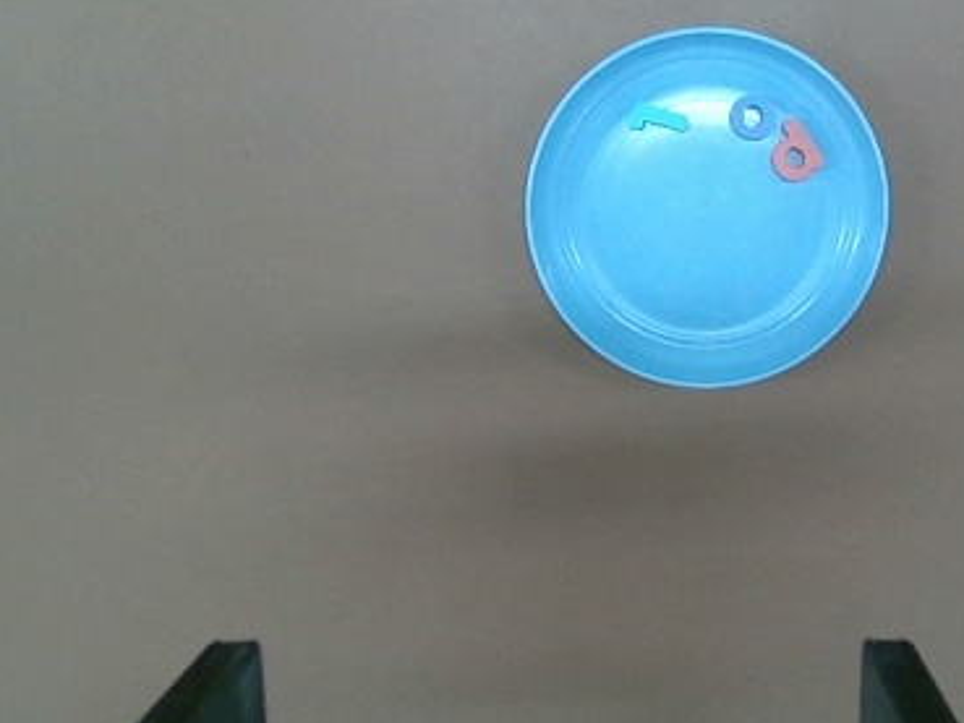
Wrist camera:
[request] Let's figure out how wide the blue plate is. (in meters) Roughly is fine.
[reply] ~0.20 m
